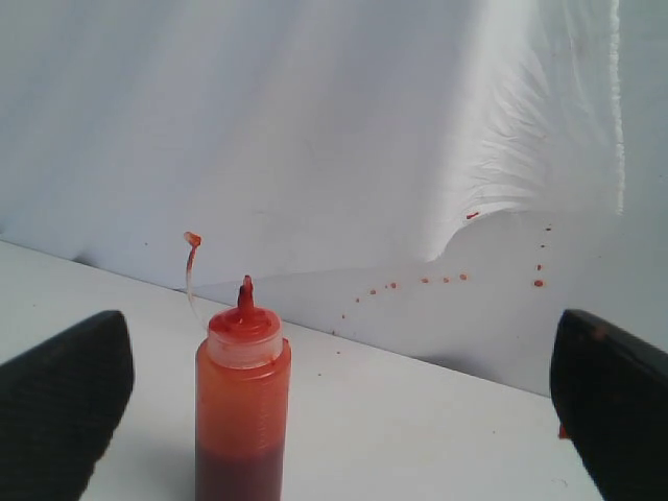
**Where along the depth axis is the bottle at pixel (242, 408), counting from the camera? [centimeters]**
36.4

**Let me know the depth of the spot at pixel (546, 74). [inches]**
18.9

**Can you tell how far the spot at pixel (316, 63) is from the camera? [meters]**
0.550

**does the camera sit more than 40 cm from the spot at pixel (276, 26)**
Yes

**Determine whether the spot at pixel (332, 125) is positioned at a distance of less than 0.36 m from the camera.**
No

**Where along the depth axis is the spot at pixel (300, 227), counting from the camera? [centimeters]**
64.1

